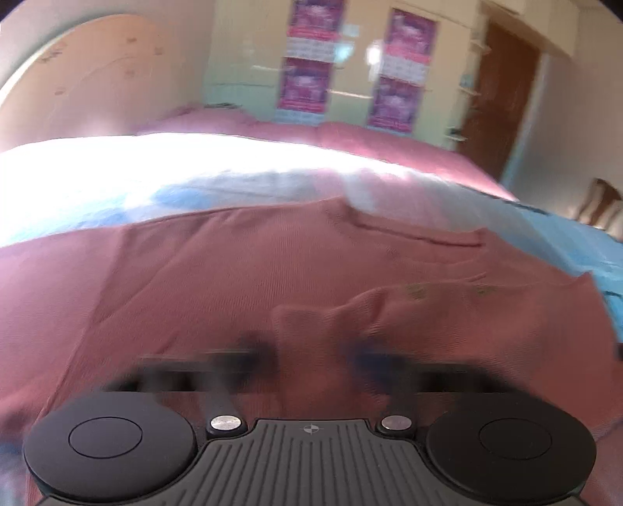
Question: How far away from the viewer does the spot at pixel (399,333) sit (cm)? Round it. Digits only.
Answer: 17

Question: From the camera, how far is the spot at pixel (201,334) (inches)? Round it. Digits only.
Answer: 6

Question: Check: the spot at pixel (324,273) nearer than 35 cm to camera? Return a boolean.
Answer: True

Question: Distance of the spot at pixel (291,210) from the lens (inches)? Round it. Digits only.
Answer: 10

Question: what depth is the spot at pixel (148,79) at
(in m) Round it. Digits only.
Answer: 1.05

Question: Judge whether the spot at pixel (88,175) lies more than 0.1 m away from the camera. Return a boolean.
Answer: True

